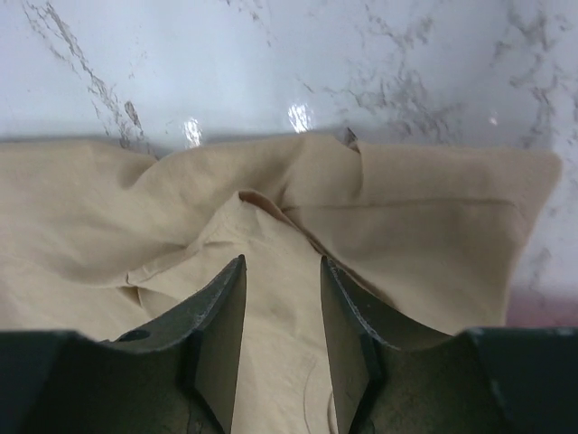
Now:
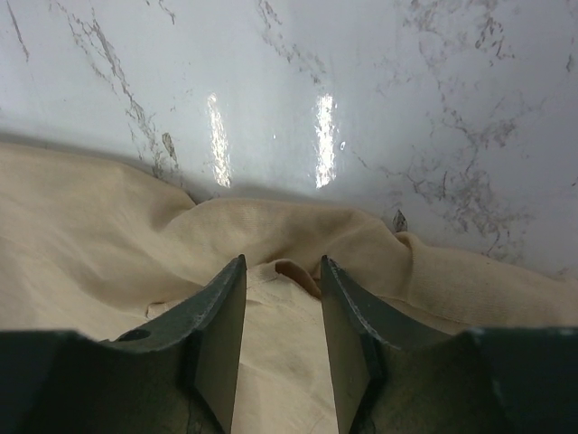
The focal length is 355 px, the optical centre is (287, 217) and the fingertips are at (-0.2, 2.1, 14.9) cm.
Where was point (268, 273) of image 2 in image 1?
[233, 203]
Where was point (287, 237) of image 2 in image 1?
[250, 173]
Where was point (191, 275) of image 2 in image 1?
[168, 235]
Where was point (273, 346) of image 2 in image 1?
[251, 290]
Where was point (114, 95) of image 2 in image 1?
[75, 74]
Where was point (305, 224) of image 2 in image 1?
[265, 157]
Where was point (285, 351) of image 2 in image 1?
[265, 293]
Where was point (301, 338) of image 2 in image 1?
[277, 275]
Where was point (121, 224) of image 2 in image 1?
[96, 203]
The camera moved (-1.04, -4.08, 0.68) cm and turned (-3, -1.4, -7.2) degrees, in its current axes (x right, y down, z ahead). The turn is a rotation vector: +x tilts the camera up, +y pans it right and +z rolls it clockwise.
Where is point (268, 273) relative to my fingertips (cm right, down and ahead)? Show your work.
Match in image 1: (233, 203)
Lens distortion: small
Without the rotation = (233, 203) rotated by (3, 1.4, 7.2) degrees = (245, 178)
Shift in y = 178 - 273 = -95 px
Pixels from centre = 178 - 217 = -39 px
Depth = (focal length * move down - pixels from centre * move ahead) / shift = (355 * (-4.08) - (-39) * 0.68) / (-95) = (-1448.4 - (-26.52)) / (-95) = -1421.88 / (-95) = 15.0 cm
Right of the camera = (x - centre x) * depth / focal length = (268 - 287) * 15.0 / 355 = -0.8 cm
Down from the camera = (y - centre y) * depth / focal length = (273 - 217) * 15.0 / 355 = 2.4 cm
From the fingertips = (right, down, depth) - fingertips = (-0.8, 2.4, 15.0) - (-0.2, 2.1, 14.9) = (-0.6, 0.3, 0.1) cm
Would the fingertips close on that exact spot? yes
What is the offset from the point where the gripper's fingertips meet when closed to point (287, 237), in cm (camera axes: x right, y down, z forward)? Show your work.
Match in image 1: (250, 173)
Lens distortion: small
Without the rotation = (250, 173) rotated by (3, 1.4, 7.2) degrees = (265, 150)
Shift in y = 150 - 237 = -87 px
Pixels from centre = 150 - 217 = -67 px
Depth = (focal length * move down - pixels from centre * move ahead) / shift = (355 * (-4.08) - (-67) * 0.68) / (-87) = (-1448.4 - (-45.56)) / (-87) = -1402.84 / (-87) = 16.1 cm
Right of the camera = (x - centre x) * depth / focal length = (287 - 287) * 16.1 / 355 = 0.0 cm
Down from the camera = (y - centre y) * depth / focal length = (237 - 217) * 16.1 / 355 = 0.9 cm
From the fingertips = (right, down, depth) - fingertips = (0.0, 0.9, 16.1) - (-0.2, 2.1, 14.9) = (0.2, -1.2, 1.2) cm
Would the fingertips close on that exact spot? no
